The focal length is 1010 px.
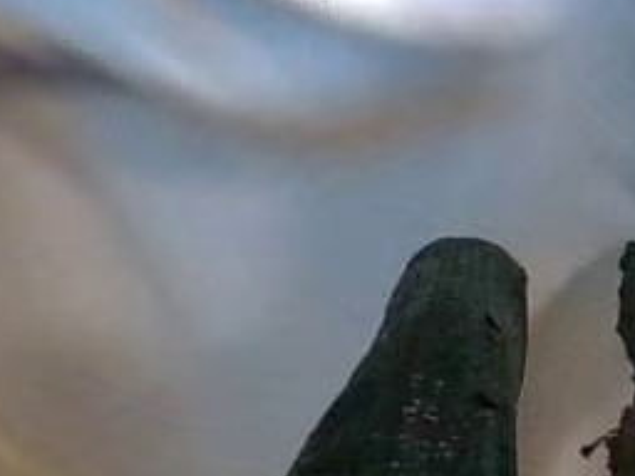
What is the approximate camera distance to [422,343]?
0.244 ft

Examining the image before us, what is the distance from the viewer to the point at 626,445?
0.072 m

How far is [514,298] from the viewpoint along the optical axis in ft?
0.264

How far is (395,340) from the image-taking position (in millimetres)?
75

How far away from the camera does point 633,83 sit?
0.096m

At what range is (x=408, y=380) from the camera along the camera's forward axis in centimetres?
7.1

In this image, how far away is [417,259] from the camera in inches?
3.30

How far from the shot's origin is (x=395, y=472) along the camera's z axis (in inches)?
2.49
